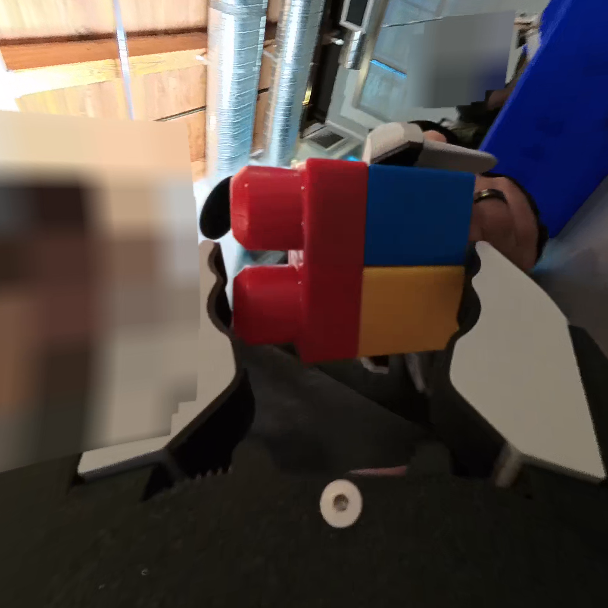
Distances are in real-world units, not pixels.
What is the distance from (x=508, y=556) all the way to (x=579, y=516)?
0.051 feet

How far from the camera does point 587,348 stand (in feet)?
0.240

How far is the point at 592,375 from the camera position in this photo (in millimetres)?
68

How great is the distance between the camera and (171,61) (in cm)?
260.2

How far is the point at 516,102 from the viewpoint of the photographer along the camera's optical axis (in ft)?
0.805

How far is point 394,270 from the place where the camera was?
0.109 metres

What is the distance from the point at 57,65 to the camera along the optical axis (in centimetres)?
208.8

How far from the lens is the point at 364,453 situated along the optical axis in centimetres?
37.9

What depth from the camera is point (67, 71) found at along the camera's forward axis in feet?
6.997

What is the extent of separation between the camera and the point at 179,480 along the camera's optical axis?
70 mm

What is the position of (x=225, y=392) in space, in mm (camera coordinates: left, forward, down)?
(14, 74, 16)

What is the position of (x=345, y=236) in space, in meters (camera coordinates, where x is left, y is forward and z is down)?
(-0.014, 0.103, -0.022)

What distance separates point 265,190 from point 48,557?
0.082m

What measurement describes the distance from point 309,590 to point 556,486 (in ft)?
0.133

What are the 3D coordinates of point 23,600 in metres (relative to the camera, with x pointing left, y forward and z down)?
(0.034, 0.053, 0.036)

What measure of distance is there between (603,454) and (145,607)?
7.0 centimetres
